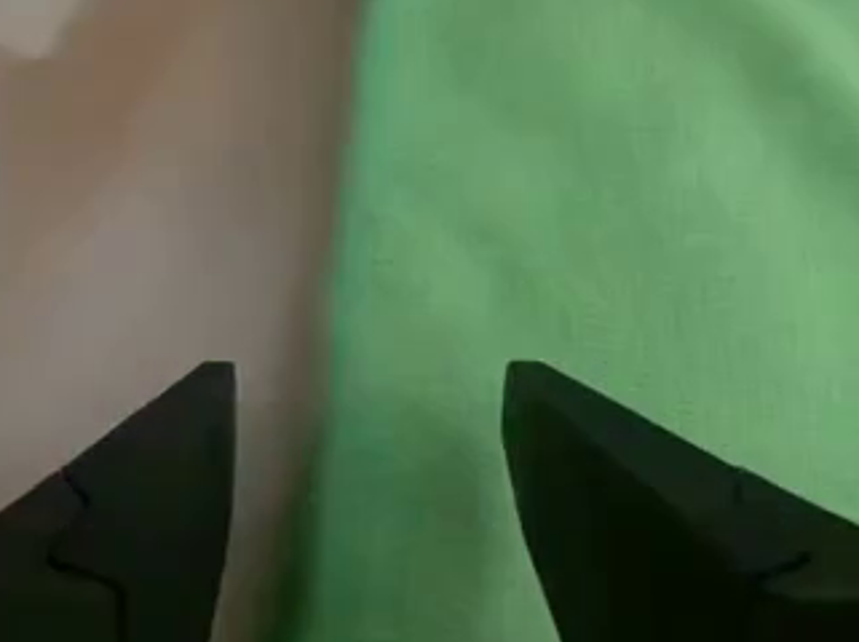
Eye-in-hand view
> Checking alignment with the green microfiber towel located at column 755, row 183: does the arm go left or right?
right
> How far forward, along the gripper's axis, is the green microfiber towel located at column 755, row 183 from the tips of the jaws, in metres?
approx. 0.051 metres
